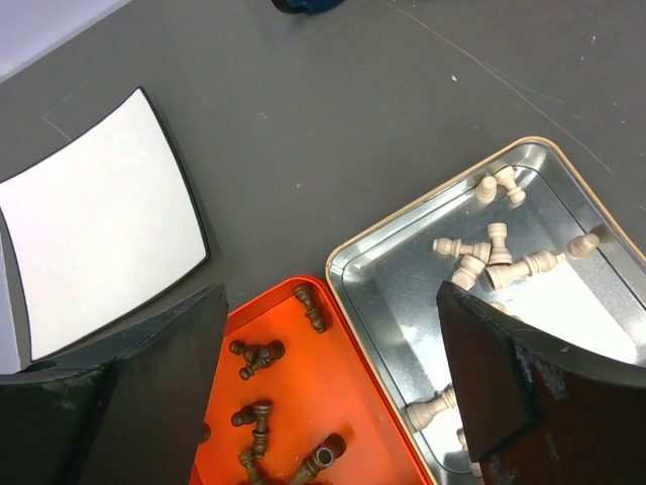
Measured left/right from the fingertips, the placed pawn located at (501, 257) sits 13 centimeters to the right.
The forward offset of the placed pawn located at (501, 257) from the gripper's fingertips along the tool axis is 10 centimeters.
